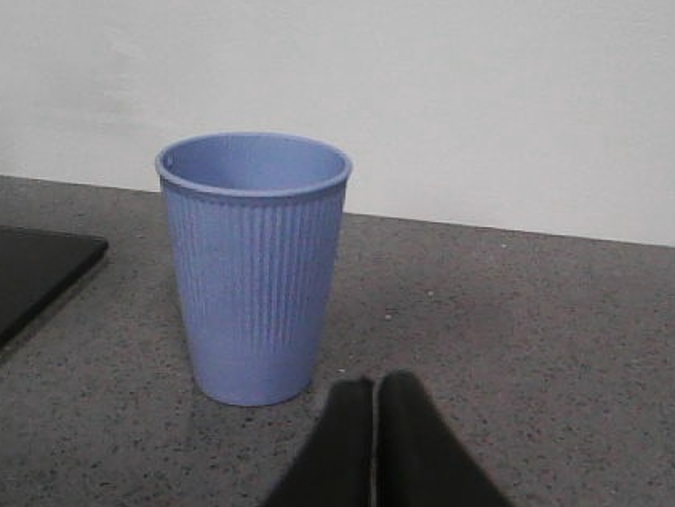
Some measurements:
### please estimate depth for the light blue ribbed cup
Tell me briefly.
That's 295 mm.

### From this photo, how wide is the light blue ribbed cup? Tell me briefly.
67 mm wide.

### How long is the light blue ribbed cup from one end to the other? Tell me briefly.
Roughly 123 mm.

